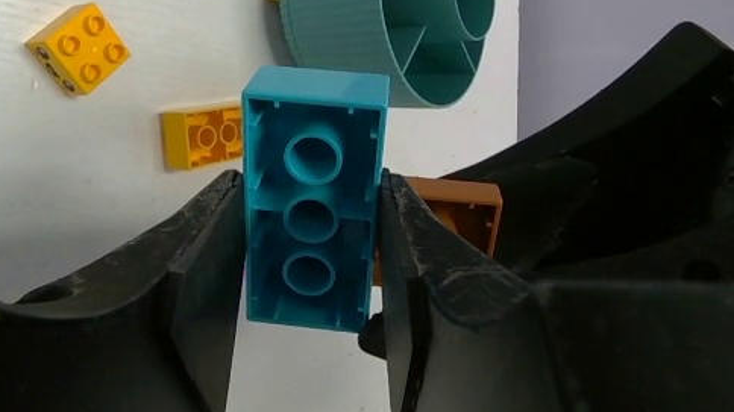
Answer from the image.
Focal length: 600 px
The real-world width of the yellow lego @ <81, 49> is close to 3.5 cm.
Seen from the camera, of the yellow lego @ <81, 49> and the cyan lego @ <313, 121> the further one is the yellow lego.
